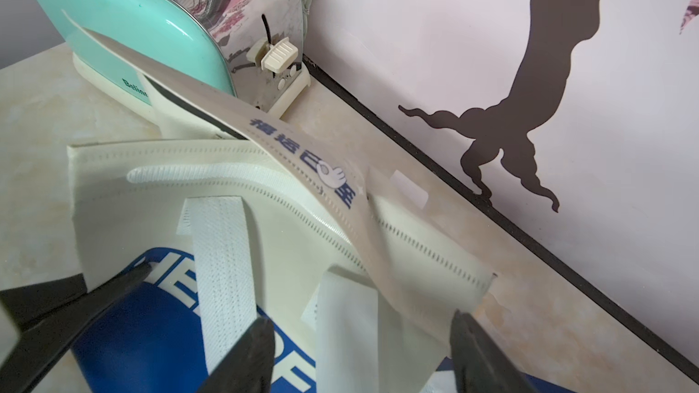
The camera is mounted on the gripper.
Operator check: the toaster at pixel column 219, row 23 left or right of TCP?
(1) right
(2) left
Answer: 2
What's the along-axis gap between the gripper tips and the toaster at pixel column 219, row 23?
(1) 24.2 centimeters
(2) 13.0 centimeters
Answer: 1
